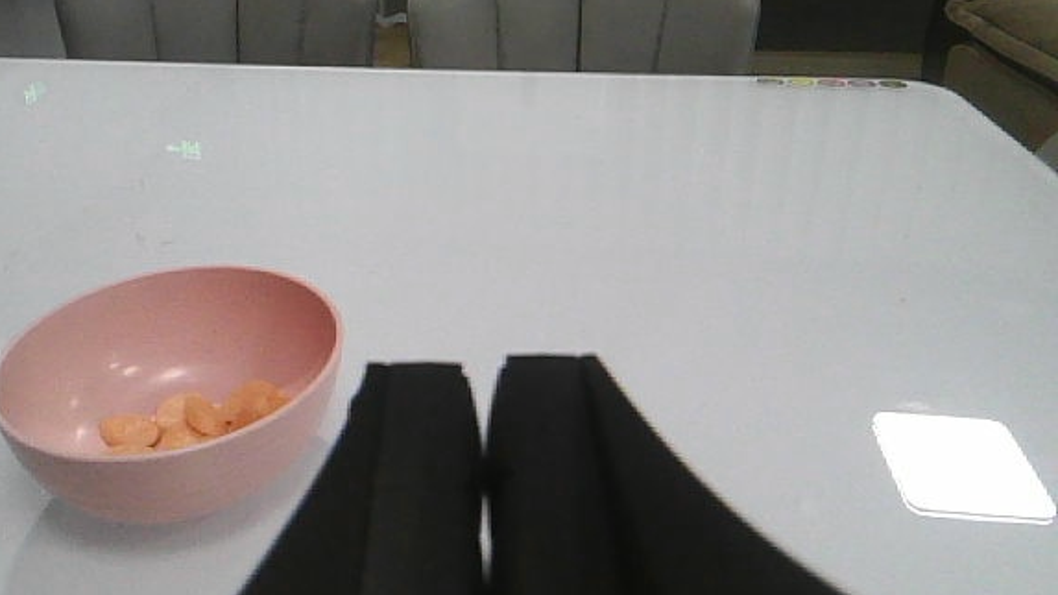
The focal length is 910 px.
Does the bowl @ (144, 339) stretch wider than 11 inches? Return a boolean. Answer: False
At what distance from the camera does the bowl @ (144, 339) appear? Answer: 0.408 meters.
